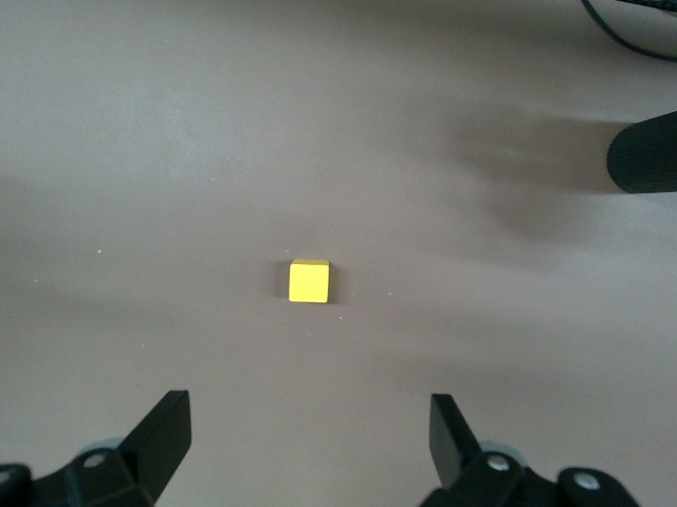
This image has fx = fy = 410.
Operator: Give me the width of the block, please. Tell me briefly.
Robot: The block: about 5 centimeters.
